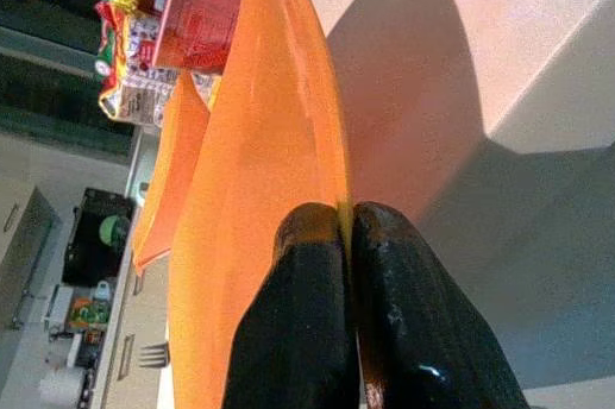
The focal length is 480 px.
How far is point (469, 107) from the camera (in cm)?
12.5
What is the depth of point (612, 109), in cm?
11.5
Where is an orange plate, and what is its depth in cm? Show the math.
Position in the image: (186, 114)
Opposite edges: (149, 262), (193, 86)
Size in pixels = sqrt((193 - 149)**2 + (262 - 86)**2) = 181 px
Physical size ~ 14.6 cm
Distance = focal length * physical size / size in pixels = 480 * 14.6 / 181 = 38.7 cm
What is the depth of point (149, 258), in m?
0.39
